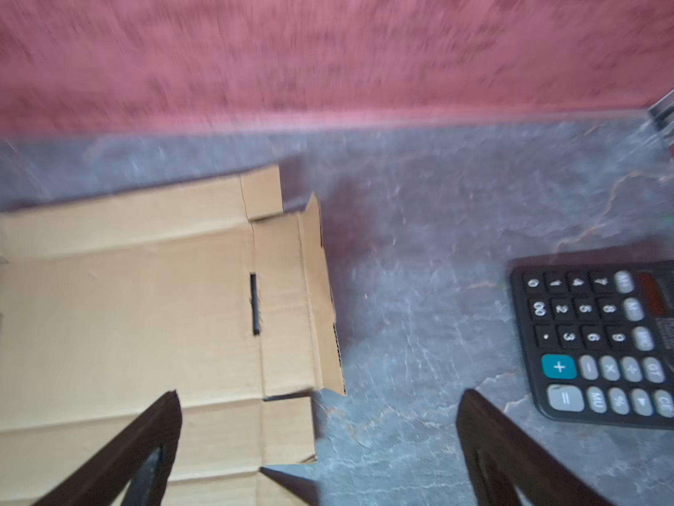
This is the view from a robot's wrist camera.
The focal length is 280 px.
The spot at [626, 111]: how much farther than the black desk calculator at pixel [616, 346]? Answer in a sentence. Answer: The camera's distance to the spot at [626, 111] is greater than its distance to the black desk calculator at pixel [616, 346] by 0.11 metres.
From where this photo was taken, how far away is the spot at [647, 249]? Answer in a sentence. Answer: The distance between the lens and the spot at [647, 249] is 0.30 metres.
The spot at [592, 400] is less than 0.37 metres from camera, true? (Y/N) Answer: Y
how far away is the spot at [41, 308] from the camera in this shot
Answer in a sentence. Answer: The camera depth at the spot at [41, 308] is 0.28 metres.
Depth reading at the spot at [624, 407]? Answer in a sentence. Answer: The camera depth at the spot at [624, 407] is 0.23 metres.
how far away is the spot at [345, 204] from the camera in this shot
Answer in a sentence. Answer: The photo places the spot at [345, 204] at a depth of 0.32 metres.
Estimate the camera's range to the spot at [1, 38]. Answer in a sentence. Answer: The distance between the lens and the spot at [1, 38] is 0.27 metres.
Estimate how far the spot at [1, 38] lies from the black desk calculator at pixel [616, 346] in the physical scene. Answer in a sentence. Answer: Measured point to point, the black desk calculator at pixel [616, 346] and the spot at [1, 38] are 0.64 metres apart.
